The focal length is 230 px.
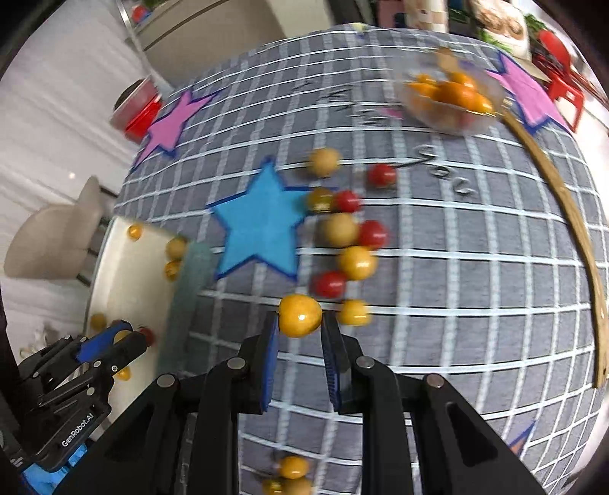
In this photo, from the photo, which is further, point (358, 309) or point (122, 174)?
point (122, 174)

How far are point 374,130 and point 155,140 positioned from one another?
0.390 m

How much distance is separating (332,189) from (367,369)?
6.20 inches

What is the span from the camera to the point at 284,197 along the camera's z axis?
210mm

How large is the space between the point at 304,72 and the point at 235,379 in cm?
36.8

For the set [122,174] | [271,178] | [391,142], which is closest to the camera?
[391,142]

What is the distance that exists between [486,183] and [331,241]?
0.505ft

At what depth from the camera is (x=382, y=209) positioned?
6.97 inches

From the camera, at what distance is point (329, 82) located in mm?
237

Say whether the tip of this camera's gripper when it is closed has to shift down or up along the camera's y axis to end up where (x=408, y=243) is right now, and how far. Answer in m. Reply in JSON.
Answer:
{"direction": "up", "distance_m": 0.049}

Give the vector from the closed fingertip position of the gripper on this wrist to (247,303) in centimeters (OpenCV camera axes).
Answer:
(-4.5, 0.1, 6.6)

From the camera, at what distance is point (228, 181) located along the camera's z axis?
9.46 inches

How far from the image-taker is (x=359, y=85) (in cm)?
21.7

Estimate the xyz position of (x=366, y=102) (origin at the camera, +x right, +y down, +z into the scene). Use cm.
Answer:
(7.5, -17.4, 20.9)

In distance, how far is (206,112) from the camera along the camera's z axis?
307 mm

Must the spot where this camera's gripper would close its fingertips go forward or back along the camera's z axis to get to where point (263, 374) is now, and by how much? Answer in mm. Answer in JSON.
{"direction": "back", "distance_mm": 55}

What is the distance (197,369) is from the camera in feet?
0.640

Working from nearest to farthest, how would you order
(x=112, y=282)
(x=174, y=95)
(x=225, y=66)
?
(x=112, y=282), (x=225, y=66), (x=174, y=95)

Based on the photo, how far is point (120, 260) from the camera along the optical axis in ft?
0.919

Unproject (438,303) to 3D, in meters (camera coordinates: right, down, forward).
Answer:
(0.101, 0.032, 0.146)

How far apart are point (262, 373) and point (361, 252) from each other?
0.351ft

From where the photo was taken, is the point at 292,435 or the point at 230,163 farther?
the point at 230,163

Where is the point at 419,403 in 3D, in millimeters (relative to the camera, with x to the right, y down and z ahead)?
(42, 50, 62)

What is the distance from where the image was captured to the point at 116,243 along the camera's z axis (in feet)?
0.921

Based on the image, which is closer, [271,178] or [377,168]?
[377,168]

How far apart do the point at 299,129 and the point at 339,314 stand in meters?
0.194

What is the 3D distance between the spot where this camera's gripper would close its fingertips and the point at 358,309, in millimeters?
45
